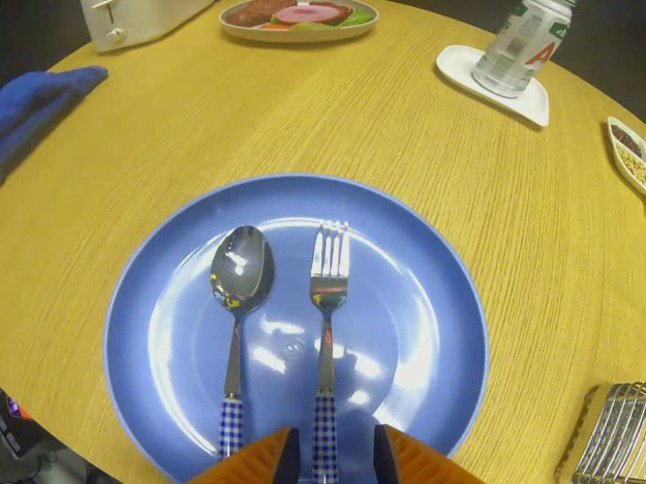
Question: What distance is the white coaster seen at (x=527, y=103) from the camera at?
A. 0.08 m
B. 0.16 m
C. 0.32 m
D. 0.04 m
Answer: C. 0.32 m

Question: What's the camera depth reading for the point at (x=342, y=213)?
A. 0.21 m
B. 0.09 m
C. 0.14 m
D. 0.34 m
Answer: A. 0.21 m

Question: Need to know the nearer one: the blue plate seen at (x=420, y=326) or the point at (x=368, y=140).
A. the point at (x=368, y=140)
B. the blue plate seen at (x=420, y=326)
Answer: B. the blue plate seen at (x=420, y=326)

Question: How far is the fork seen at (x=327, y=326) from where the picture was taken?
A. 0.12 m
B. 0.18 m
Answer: B. 0.18 m

